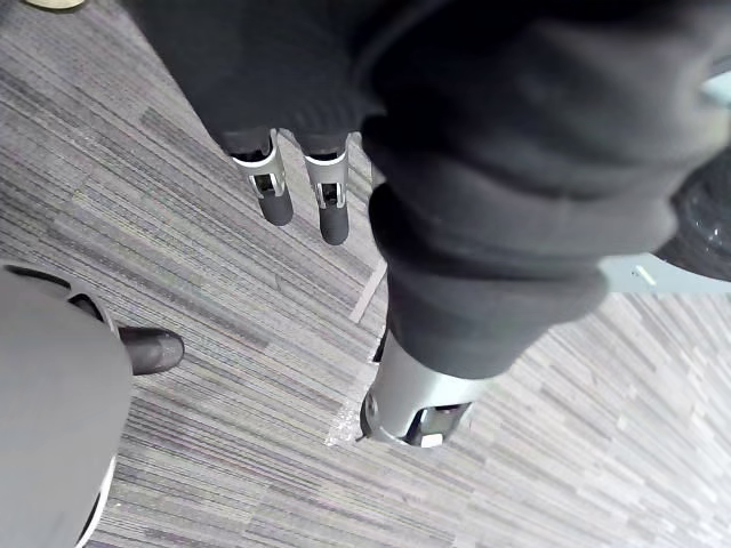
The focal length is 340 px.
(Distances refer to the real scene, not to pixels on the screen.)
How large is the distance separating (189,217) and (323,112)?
0.530m

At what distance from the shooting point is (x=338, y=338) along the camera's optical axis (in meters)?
0.643

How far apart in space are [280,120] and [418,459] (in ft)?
2.516

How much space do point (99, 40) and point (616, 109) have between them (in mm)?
683

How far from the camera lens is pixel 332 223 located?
24.8 cm

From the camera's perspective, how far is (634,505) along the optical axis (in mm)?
1109

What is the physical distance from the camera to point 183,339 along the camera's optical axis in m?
0.528

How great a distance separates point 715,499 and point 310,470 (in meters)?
1.800

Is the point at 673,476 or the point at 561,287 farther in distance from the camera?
the point at 673,476

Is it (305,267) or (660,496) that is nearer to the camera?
(305,267)

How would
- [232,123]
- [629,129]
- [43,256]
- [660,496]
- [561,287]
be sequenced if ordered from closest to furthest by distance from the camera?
[629,129]
[561,287]
[232,123]
[43,256]
[660,496]

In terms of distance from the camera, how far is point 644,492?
1138 millimetres

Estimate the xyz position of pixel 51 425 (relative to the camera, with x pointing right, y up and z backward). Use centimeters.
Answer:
(-13.8, -5.8, -14.7)

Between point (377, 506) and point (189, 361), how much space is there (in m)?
0.460

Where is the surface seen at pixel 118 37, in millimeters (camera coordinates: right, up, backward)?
(-367, 358, -488)

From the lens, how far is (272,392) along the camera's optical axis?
23.20 inches

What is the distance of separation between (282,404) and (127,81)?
1.784 ft

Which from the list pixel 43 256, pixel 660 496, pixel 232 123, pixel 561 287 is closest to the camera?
pixel 561 287

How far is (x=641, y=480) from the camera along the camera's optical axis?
1126 mm

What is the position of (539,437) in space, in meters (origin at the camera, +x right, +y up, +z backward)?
(0.427, -0.390, -0.909)

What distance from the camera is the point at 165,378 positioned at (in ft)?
1.701

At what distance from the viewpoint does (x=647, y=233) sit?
0.069 meters

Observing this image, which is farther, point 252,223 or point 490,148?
point 252,223
